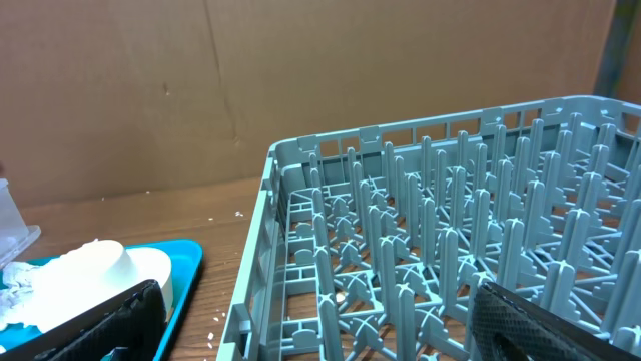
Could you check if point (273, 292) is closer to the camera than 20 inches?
Yes.
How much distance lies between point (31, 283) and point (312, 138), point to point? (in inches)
16.3
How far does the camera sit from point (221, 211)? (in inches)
21.4
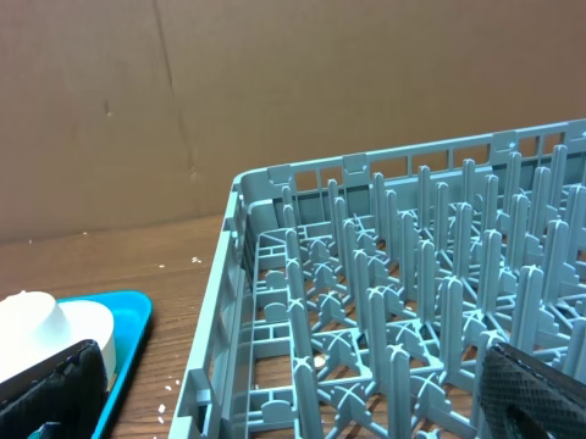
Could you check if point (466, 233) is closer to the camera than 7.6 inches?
No.
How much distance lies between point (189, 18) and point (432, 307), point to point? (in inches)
18.3
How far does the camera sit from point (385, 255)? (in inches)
17.9
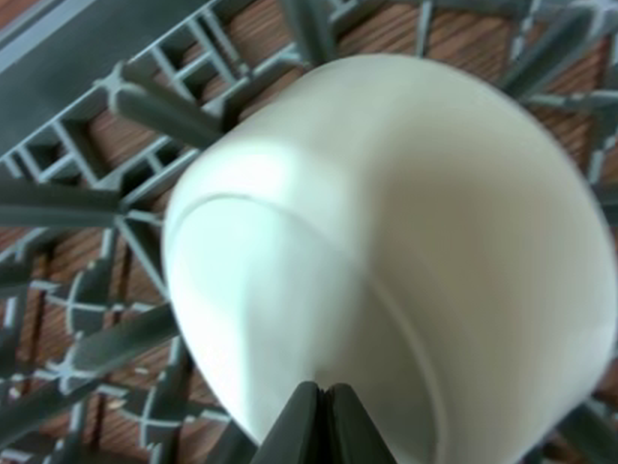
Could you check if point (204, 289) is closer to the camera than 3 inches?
No.
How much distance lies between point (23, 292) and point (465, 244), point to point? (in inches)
7.2
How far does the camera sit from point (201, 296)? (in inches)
4.8
